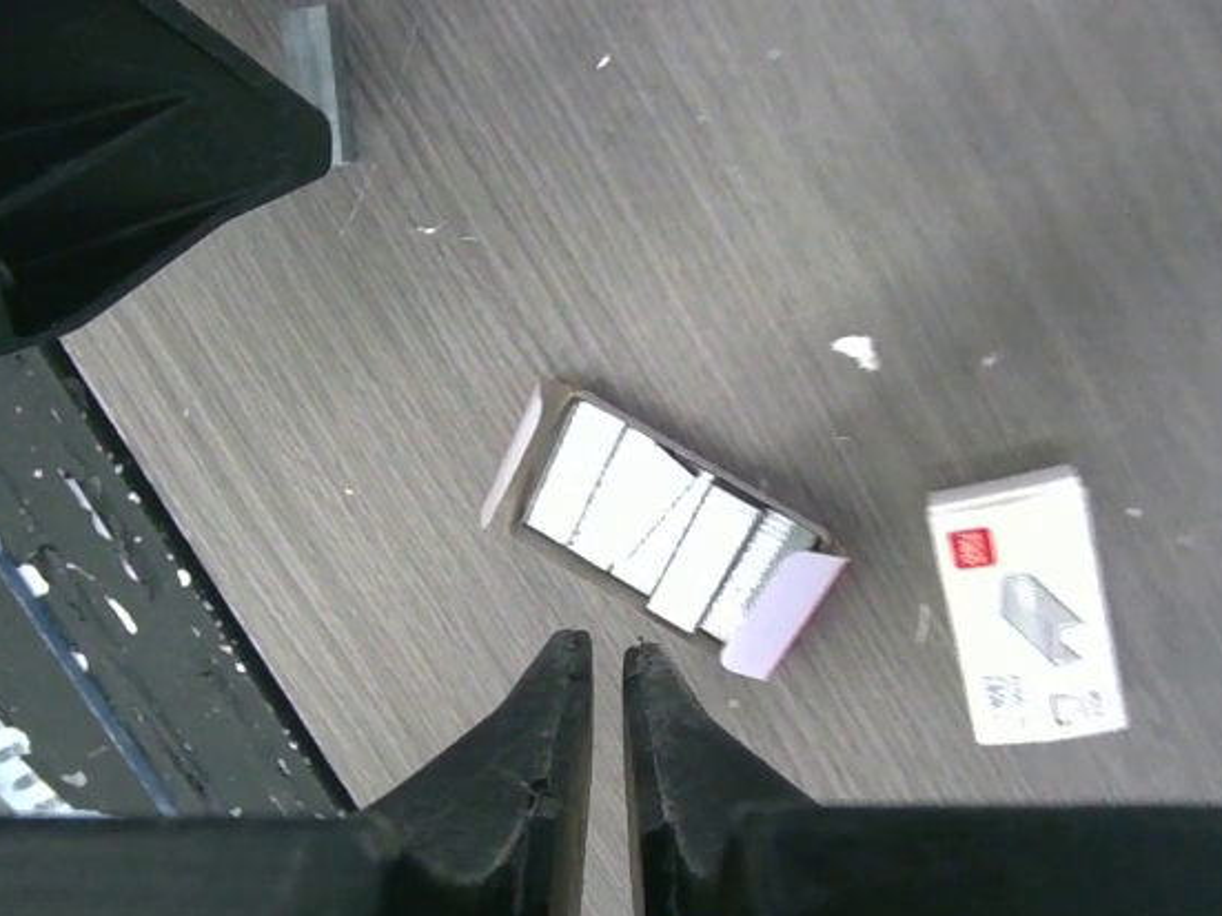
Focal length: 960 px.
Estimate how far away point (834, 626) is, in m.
0.230
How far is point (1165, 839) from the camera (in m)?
0.034
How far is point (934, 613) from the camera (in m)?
0.222
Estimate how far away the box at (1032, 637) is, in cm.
20.7
